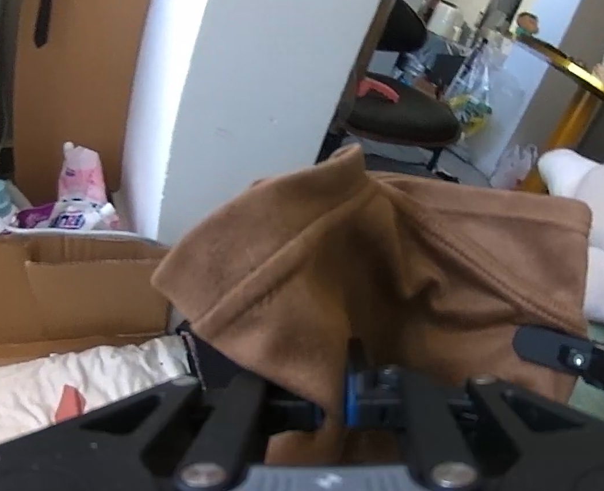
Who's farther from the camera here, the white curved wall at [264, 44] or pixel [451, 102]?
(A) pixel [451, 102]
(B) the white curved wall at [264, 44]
A
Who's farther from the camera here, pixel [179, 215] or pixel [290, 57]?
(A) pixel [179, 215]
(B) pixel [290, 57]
A
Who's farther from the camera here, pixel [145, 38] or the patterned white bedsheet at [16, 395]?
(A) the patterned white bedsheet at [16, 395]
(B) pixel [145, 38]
B
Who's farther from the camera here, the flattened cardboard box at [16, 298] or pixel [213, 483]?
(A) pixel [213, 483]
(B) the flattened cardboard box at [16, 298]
B
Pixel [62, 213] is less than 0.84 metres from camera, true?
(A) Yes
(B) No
A
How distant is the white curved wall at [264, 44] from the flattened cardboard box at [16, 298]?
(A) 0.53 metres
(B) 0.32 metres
A
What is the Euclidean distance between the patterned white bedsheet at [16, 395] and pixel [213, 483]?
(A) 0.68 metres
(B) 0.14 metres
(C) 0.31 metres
A
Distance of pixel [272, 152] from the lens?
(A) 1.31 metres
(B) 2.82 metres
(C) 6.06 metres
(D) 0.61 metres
D
